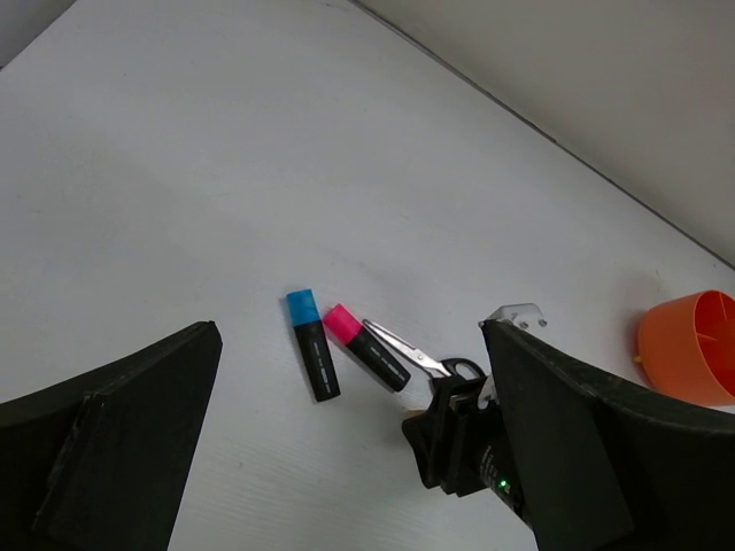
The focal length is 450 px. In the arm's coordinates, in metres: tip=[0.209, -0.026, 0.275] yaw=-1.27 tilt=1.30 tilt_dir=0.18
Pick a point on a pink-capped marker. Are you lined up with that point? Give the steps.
Pink-capped marker: at (340, 321)
Spot straight below the gripper: (232, 411)
Error right in the image ≈ 0.088 m
Error up in the image ≈ 0.086 m
Image right, in the arm's axes = (cos(yaw), sin(yaw)) = (cos(-1.27), sin(-1.27)) = (0.296, -0.955)
Image up, in the arm's axes = (-sin(yaw), cos(yaw)) = (0.955, 0.296)
Move = error right · image right + error up · image up = 0.088 · (0.296, -0.955) + 0.086 · (0.955, 0.296) = (0.108, -0.059) m
Goal = tip + move = (0.209, -0.026) + (0.108, -0.059) = (0.317, -0.085) m
Length of the move = √(0.108² + (-0.059)²) = 0.123 m
Lined up (within 0.02 m)? 0.123 ≥ 0.02, so no
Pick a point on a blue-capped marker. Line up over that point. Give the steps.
Blue-capped marker: at (302, 304)
Spot straight below the gripper: (232, 411)
Error right in the image ≈ 0.050 m
Error up in the image ≈ 0.098 m
Image right, in the arm's axes = (cos(yaw), sin(yaw)) = (cos(-1.27), sin(-1.27)) = (0.296, -0.955)
Image up, in the arm's axes = (-sin(yaw), cos(yaw)) = (0.955, 0.296)
Move = error right · image right + error up · image up = 0.050 · (0.296, -0.955) + 0.098 · (0.955, 0.296) = (0.108, -0.019) m
Goal = tip + move = (0.209, -0.026) + (0.108, -0.019) = (0.317, -0.045) m
Length of the move = √(0.108² + (-0.019)²) = 0.110 m
Lined up to begin with (within 0.02 m)? 0.110 ≥ 0.02, so no
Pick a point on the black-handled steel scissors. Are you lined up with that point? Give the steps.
Black-handled steel scissors: at (445, 366)
Spot straight below the gripper: (232, 411)
Error right in the image ≈ 0.214 m
Error up in the image ≈ 0.055 m
Image right, in the arm's axes = (cos(yaw), sin(yaw)) = (cos(-1.27), sin(-1.27)) = (0.296, -0.955)
Image up, in the arm's axes = (-sin(yaw), cos(yaw)) = (0.955, 0.296)
Move = error right · image right + error up · image up = 0.214 · (0.296, -0.955) + 0.055 · (0.955, 0.296) = (0.116, -0.188) m
Goal = tip + move = (0.209, -0.026) + (0.116, -0.188) = (0.325, -0.214) m
Length of the move = √(0.116² + (-0.188)²) = 0.221 m
Lined up (within 0.02 m)? 0.221 ≥ 0.02, so no
